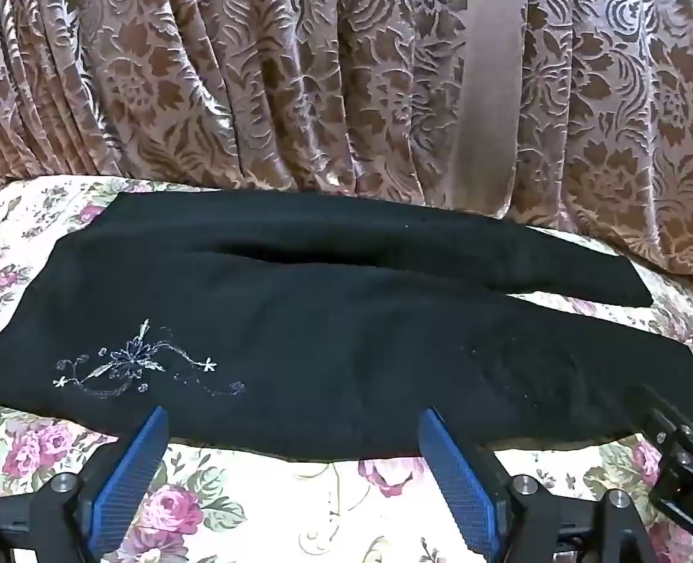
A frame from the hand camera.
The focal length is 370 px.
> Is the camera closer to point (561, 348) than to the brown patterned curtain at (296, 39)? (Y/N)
Y
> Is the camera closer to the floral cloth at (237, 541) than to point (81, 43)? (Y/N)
Y
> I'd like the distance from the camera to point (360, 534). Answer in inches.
I'd estimate 6.8 inches.
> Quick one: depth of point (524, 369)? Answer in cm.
It's 29.5 centimeters away.
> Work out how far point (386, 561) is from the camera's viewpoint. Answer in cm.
Somewhere near 16.0 centimeters.
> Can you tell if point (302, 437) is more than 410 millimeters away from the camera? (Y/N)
N
